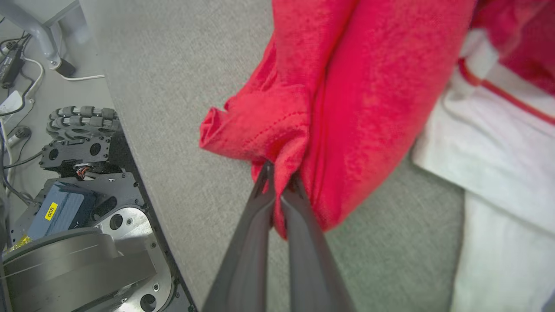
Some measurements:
[request] Estimate depth: the point at 470,286.
a: 23 mm b: 11 mm c: 48 mm d: 97 mm
[reply] d
[request] Estimate depth: the point at 380,194.
a: 69 mm b: 113 mm
[reply] b
[request] Estimate depth: the point at 344,237.
a: 336 mm b: 65 mm c: 113 mm d: 194 mm
[reply] c
[request] Estimate depth: the point at 184,261.
a: 130 mm b: 61 mm
[reply] a
